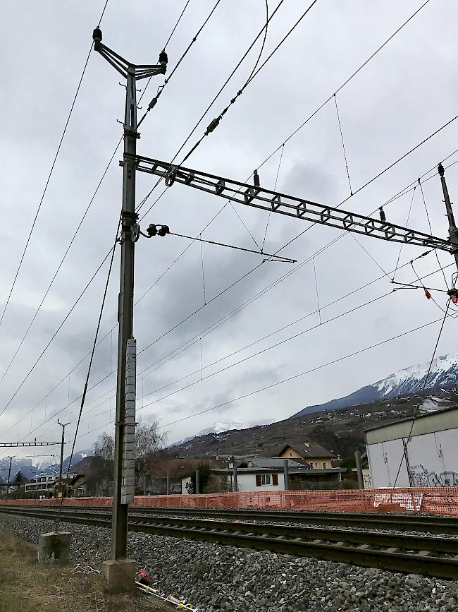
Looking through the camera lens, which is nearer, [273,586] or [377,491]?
[273,586]

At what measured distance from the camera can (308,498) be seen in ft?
82.2

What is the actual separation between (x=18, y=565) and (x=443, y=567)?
32.9 ft

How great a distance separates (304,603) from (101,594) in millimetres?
3542

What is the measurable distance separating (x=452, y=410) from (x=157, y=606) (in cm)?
2836

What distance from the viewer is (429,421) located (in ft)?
109

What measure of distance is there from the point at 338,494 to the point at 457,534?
13175 millimetres

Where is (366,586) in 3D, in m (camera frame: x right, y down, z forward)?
(1.90, 3.89, 6.64)

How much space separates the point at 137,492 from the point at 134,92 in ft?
248

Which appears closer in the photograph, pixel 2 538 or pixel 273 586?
pixel 273 586

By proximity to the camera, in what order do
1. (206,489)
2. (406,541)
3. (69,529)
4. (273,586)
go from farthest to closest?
(206,489)
(69,529)
(406,541)
(273,586)

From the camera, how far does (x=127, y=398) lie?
9242 mm

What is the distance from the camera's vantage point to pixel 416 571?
729cm

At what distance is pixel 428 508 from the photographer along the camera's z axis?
19438 mm

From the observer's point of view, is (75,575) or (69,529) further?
(69,529)

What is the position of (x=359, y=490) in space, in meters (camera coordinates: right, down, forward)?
(6.05, 8.59, 22.27)

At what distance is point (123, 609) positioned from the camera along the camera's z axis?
7.25 metres

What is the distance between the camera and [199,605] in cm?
752

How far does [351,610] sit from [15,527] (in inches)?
947

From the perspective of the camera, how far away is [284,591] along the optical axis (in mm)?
7152

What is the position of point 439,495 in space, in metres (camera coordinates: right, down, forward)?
(8.63, 7.75, 19.64)

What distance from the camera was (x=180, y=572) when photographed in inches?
362

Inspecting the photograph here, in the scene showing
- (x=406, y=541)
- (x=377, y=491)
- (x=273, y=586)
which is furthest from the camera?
(x=377, y=491)
